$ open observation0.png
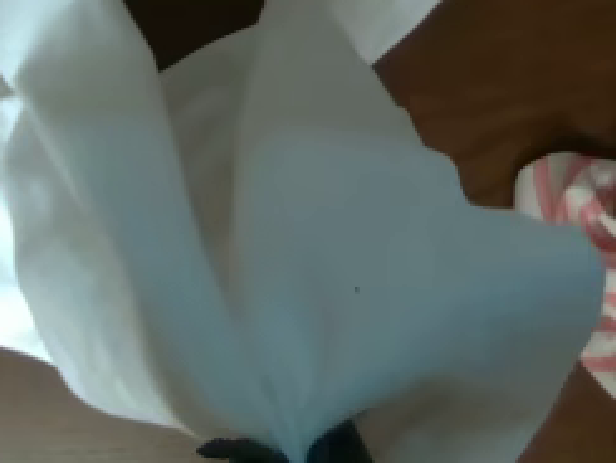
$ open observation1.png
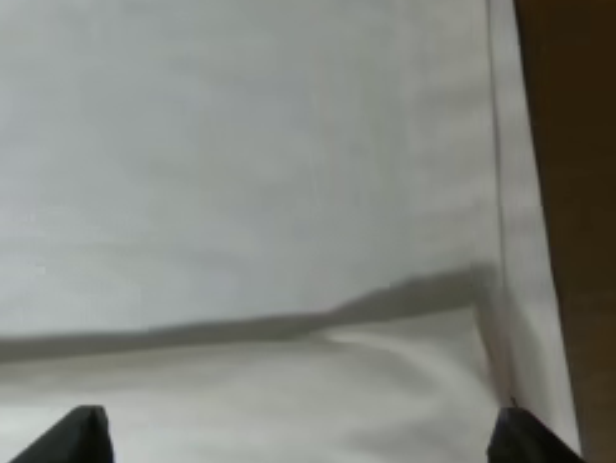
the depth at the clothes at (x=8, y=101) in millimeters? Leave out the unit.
197
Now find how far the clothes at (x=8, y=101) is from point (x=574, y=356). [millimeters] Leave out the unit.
151
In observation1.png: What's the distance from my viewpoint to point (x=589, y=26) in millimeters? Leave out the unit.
175
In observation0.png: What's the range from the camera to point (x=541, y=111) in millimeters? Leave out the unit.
442
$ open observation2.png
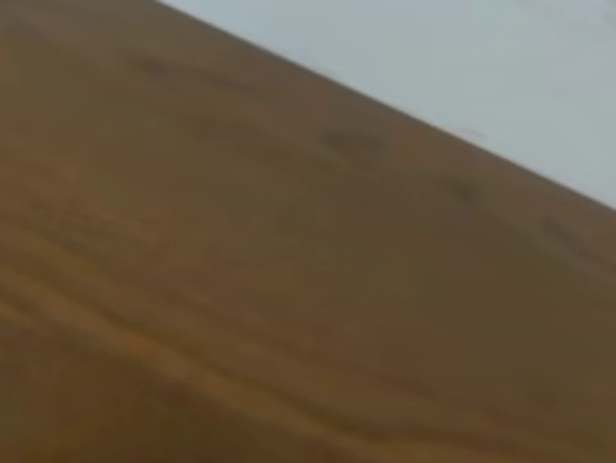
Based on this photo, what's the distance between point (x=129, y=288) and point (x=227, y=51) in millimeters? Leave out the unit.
277
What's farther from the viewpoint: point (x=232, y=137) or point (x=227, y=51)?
point (x=227, y=51)
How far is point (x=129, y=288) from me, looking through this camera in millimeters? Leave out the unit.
358
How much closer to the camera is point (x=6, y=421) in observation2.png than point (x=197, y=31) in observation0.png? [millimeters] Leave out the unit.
141
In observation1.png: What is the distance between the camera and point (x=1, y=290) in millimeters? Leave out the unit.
215
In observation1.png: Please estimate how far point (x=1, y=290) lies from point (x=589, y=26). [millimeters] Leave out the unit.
159
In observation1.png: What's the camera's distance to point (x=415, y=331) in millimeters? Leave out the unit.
204
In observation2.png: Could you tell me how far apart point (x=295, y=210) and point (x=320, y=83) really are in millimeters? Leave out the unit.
175
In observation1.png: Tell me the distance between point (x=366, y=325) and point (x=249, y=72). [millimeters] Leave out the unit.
69
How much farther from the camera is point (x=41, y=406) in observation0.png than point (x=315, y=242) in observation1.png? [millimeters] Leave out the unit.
218
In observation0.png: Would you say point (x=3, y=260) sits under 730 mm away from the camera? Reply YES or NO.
YES
